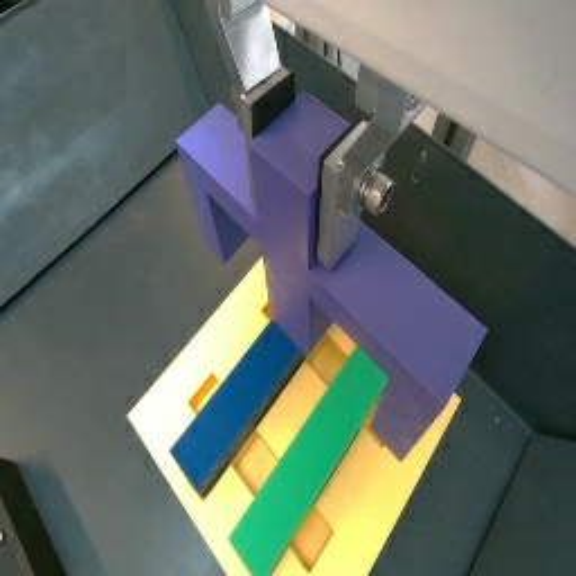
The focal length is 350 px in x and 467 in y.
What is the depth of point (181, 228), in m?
0.488
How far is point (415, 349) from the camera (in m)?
0.130
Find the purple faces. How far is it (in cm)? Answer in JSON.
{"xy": [304, 214], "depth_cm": 12.7}
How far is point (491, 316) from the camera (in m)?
0.347
